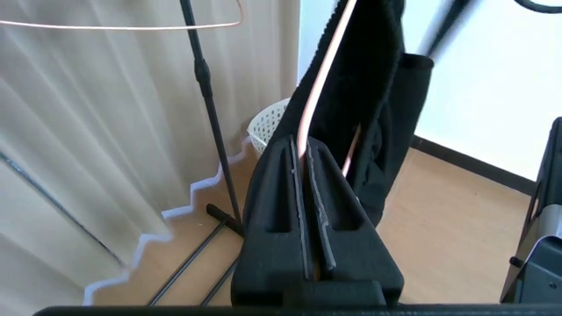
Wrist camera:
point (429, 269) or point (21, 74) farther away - Point (429, 269)
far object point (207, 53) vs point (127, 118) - Point (207, 53)
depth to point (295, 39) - 57 inches
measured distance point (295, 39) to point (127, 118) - 36 inches
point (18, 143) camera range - 26 inches
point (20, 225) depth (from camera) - 30 inches
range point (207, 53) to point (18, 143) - 24 inches
